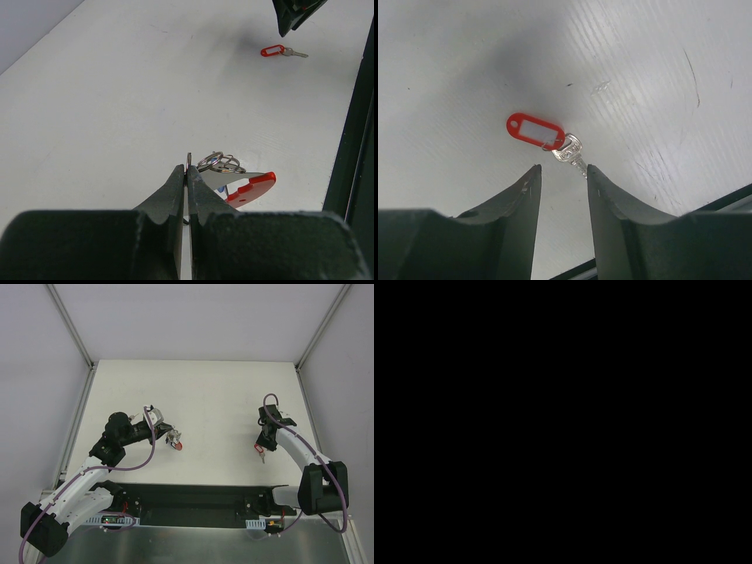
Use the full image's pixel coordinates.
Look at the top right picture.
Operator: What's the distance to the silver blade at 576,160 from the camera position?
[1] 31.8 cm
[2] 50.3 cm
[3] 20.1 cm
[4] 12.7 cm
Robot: [3]
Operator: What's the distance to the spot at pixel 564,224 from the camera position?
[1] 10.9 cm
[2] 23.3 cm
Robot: [2]
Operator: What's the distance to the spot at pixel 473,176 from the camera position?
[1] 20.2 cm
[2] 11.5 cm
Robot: [1]
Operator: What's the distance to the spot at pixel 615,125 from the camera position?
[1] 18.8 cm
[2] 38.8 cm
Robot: [1]
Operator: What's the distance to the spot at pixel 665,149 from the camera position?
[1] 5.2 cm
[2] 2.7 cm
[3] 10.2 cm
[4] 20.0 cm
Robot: [4]
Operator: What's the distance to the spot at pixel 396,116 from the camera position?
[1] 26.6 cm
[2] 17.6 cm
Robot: [2]
